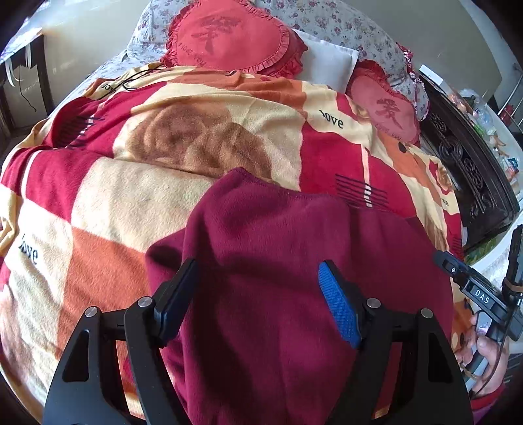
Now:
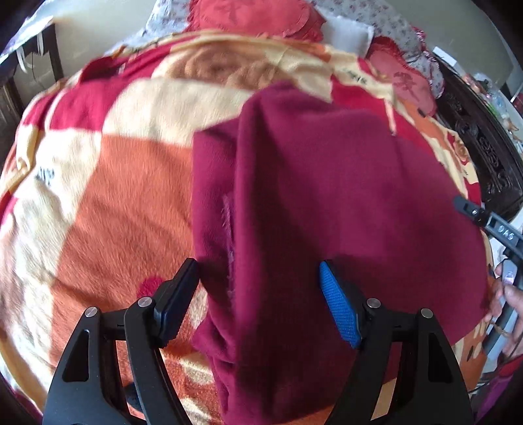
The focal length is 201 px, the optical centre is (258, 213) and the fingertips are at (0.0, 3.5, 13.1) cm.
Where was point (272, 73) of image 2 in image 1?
[235, 136]
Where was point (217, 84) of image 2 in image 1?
[172, 169]
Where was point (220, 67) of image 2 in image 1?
[179, 136]
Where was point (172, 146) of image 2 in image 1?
[132, 250]
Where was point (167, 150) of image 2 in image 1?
[128, 253]
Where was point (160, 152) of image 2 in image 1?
[123, 255]
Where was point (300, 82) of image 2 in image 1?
[265, 143]
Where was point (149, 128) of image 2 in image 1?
[110, 231]
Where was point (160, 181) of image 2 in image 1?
[126, 281]
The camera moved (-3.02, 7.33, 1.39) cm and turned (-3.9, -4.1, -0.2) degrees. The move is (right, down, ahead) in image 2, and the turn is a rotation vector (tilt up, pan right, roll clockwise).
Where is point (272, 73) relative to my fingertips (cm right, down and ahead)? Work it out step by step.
In image 1: (235, 136)
Lens distortion: too large to triangulate
Depth by eye ≈ 22.0 cm
Right of the camera ≈ 1.8 cm
Down from the camera ≈ -18.6 cm
From the fingertips = (right, down, depth) - fingertips = (1.8, -18.6, 22.0) - (0.0, 3.5, 13.1) = (1.8, -22.1, 8.9) cm
Would closing now pinch that exact spot? no
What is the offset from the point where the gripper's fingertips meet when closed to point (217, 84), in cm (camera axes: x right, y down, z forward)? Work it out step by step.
In image 1: (172, 169)
Lens distortion: too large to triangulate
Depth by eye ≈ 19.5 cm
Right of the camera ≈ -4.8 cm
Down from the camera ≈ -15.0 cm
From the fingertips = (right, down, depth) - fingertips = (-4.8, -15.0, 19.5) - (0.0, 3.5, 13.1) = (-4.8, -18.5, 6.4) cm
Would closing now pinch that exact spot? no
